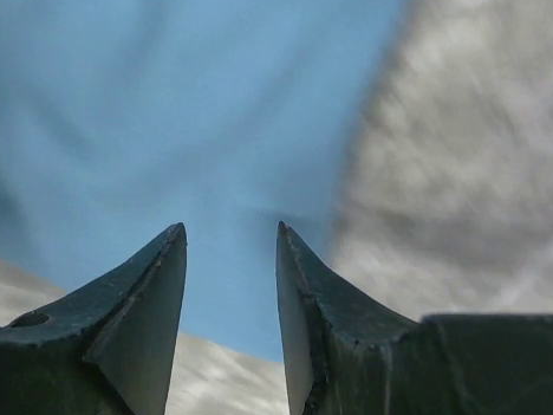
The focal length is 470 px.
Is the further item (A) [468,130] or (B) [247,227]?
(B) [247,227]

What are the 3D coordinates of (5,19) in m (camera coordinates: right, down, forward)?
(-0.127, -0.088, 0.204)

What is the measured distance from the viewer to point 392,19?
0.170 meters

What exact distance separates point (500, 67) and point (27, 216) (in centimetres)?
22.2

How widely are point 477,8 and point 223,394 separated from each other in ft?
0.676

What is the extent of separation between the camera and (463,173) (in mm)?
181

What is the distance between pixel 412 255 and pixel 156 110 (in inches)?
4.86

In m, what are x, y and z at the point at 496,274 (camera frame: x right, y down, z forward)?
(0.086, 0.026, 0.190)

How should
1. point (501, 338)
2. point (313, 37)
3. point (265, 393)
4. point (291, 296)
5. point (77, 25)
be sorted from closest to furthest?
point (501, 338), point (291, 296), point (313, 37), point (77, 25), point (265, 393)

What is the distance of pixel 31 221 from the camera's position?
22.9 cm

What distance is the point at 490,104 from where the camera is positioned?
172 mm

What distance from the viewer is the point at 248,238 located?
0.202 metres

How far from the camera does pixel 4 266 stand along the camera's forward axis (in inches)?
9.91

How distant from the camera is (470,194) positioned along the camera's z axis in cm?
18.3

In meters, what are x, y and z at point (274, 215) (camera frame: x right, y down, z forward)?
(-0.001, 0.003, 0.197)

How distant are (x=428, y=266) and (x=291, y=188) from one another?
6.4 centimetres

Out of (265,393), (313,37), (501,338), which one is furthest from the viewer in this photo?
(265,393)

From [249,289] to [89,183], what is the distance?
0.295 ft

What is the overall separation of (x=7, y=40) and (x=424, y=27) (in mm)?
185

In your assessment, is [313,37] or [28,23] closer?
[313,37]

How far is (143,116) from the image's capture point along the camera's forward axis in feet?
0.648

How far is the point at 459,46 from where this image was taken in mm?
168

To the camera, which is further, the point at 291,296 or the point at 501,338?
the point at 291,296
